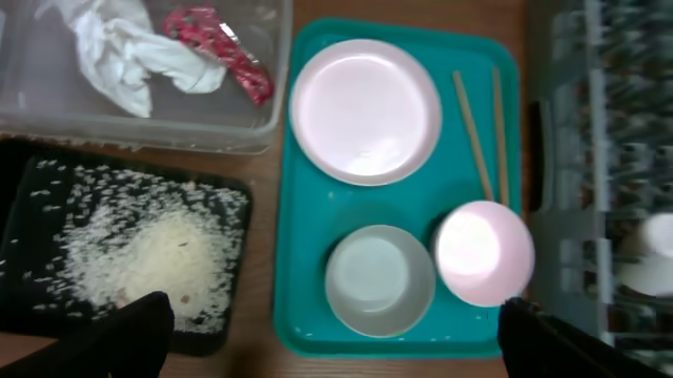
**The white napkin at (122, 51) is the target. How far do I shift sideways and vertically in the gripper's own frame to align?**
It's 228 mm left and 46 mm up.

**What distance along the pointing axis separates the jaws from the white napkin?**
Roughly 315 mm.

